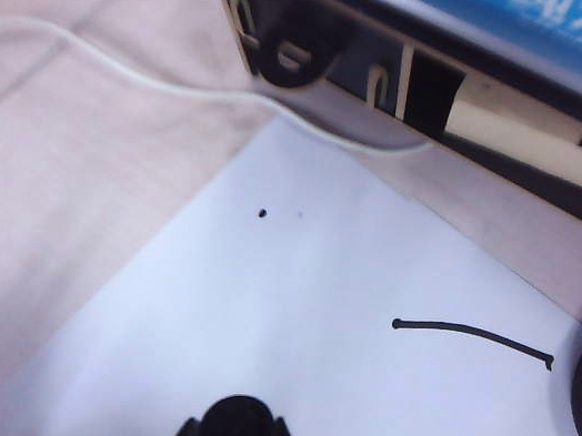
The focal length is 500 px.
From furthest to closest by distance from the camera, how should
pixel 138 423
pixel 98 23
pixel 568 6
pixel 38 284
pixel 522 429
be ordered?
pixel 98 23, pixel 38 284, pixel 138 423, pixel 522 429, pixel 568 6

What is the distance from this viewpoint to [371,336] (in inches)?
10.59

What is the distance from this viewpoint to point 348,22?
0.217m

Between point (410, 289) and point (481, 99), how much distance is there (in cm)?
10.6

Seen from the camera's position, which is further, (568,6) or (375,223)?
(375,223)

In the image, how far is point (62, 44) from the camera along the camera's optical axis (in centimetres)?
35.5

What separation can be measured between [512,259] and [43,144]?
0.967 feet

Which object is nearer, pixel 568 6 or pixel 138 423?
pixel 568 6

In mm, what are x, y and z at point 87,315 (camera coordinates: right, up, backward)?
(-118, -57, -292)

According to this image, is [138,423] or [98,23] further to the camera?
[98,23]

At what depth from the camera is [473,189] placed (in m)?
0.287

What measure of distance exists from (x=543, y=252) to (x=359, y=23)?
0.157m

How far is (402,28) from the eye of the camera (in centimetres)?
19.9

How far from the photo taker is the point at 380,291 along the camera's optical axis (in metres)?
0.276

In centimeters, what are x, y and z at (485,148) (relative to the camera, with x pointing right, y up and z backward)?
(9.4, 3.4, -24.5)

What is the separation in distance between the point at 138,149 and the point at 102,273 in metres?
0.081

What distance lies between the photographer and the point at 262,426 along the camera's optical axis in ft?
0.315

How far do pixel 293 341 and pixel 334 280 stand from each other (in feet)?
0.133

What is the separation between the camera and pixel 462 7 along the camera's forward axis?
0.185 m

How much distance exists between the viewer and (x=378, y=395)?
25.9cm

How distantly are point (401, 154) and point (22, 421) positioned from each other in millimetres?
262

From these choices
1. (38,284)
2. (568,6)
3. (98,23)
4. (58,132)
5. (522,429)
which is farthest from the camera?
(98,23)

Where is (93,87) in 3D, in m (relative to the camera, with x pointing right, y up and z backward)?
(-0.132, 0.088, -0.341)
